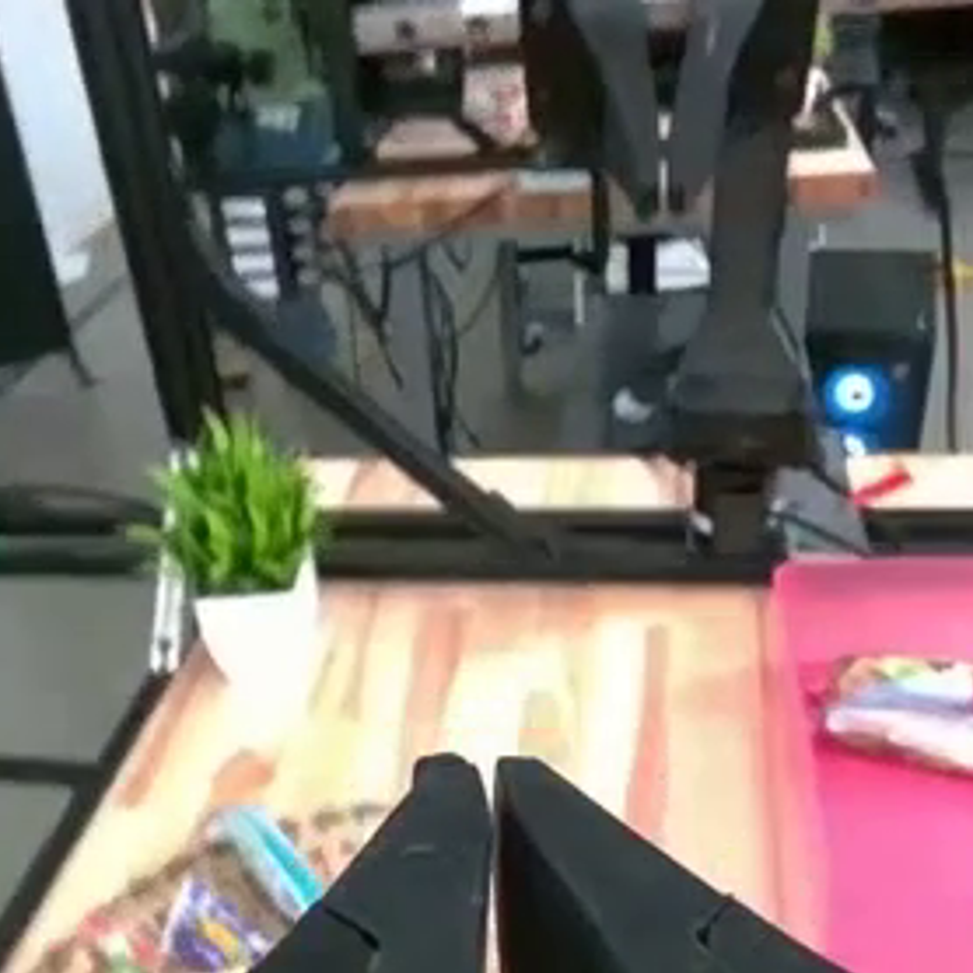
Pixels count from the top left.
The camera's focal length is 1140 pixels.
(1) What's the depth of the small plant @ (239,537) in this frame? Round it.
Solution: 67 cm
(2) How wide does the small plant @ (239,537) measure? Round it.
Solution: 9 cm
